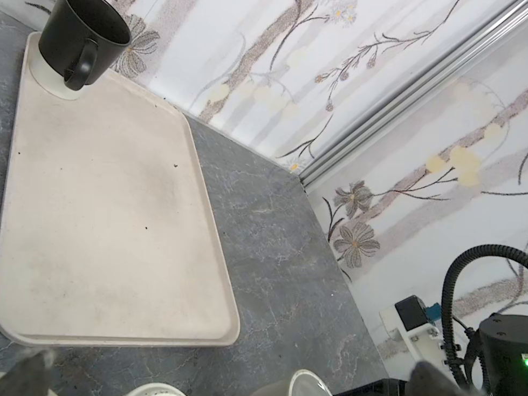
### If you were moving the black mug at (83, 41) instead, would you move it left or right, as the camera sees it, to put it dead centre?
right

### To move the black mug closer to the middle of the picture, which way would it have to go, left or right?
right

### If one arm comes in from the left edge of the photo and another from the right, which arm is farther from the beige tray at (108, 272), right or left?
right

